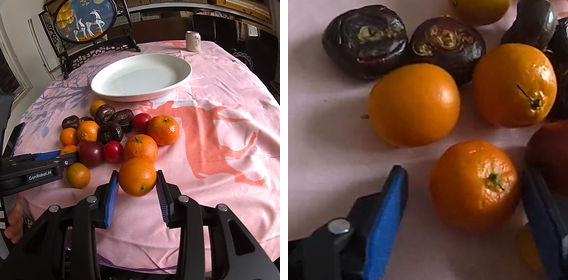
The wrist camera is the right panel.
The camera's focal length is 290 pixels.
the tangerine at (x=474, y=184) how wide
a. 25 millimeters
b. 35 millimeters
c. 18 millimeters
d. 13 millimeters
b
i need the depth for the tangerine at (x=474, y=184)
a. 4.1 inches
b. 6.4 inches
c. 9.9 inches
a
